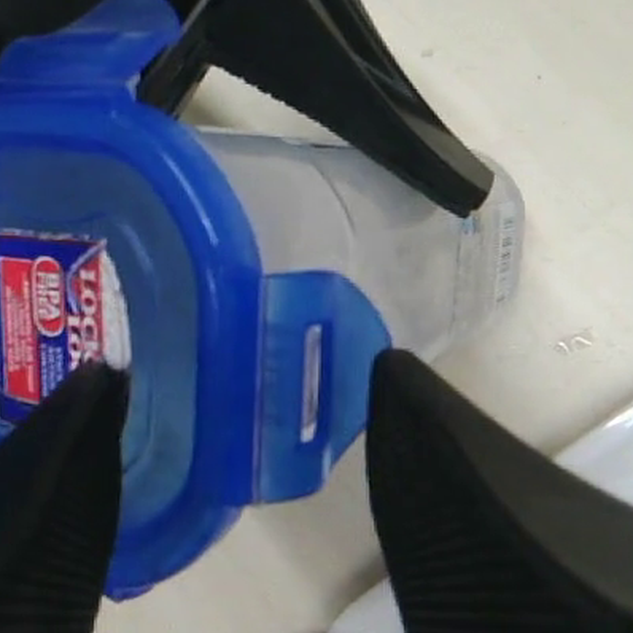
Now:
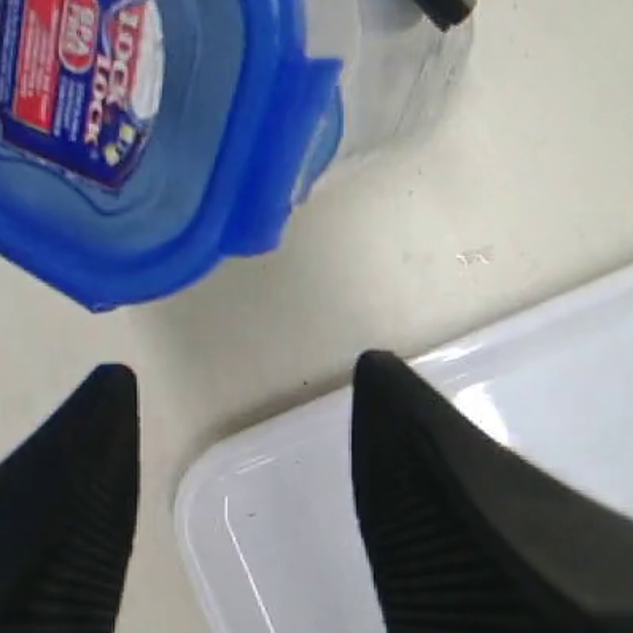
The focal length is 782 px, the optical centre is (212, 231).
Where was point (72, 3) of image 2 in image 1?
[38, 272]
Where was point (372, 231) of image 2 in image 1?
[467, 338]
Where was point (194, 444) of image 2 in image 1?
[325, 609]
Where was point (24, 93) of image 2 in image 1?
[12, 367]
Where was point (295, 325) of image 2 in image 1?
hidden
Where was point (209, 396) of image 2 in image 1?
[330, 547]
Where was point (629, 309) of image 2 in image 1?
out of view
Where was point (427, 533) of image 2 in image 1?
on the gripper
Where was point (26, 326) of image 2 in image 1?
hidden
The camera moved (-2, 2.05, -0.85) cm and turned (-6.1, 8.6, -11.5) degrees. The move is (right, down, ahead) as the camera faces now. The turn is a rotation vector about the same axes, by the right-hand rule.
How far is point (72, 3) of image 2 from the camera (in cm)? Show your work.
In image 1: (38, 272)
Lens distortion: small
With the camera's turn undone = (38, 272) rotated by (6.1, -8.6, 11.5) degrees = (-87, 140)
Parallax in x = -87 - 72 = -159 px
Pixels from centre = -87 - 212 = -299 px
Depth = (focal length * move right - pixels from centre * move ahead) / parallax = (782 * (-2) - (-299) * (-0.85)) / (-159) = (-1564 - 254.15) / (-159) = -1818.15 / (-159) = 11.4 cm
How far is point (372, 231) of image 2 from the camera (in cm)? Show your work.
In image 1: (467, 338)
Lens distortion: small
With the camera's turn undone = (467, 338) rotated by (6.1, -8.6, 11.5) degrees = (324, 287)
Parallax in y = 287 - 231 = 56 px
Pixels from centre = 287 - 231 = 56 px
Depth = (focal length * move down - pixels from centre * move ahead) / parallax = (782 * 2.05 - 56 * (-0.85)) / 56 = (1603.1 - (-47.6)) / 56 = 1650.7 / 56 = 29.5 cm
